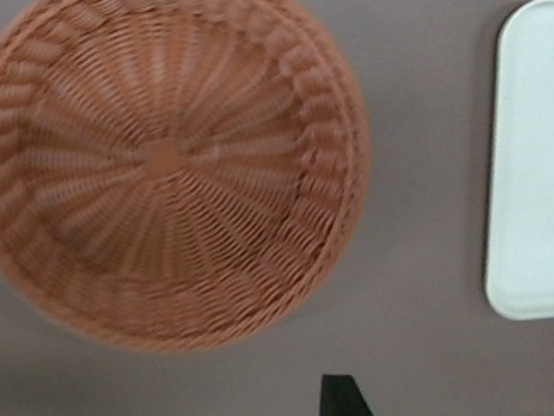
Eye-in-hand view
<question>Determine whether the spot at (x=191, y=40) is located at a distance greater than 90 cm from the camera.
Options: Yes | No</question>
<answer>No</answer>
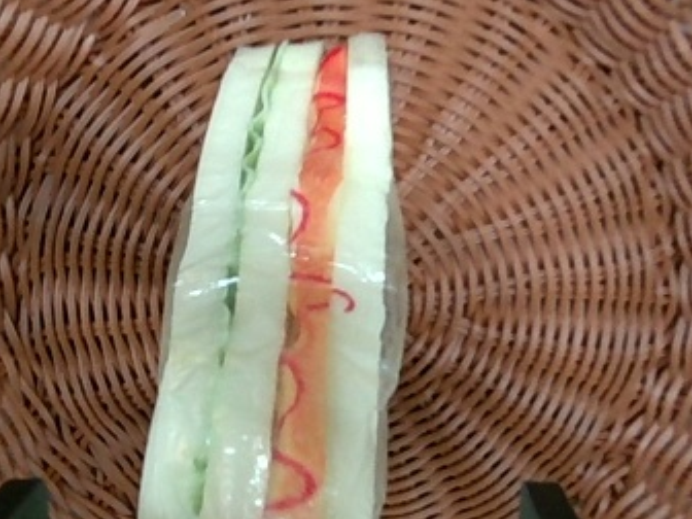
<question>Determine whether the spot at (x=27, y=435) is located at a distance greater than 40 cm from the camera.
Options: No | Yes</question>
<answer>No</answer>
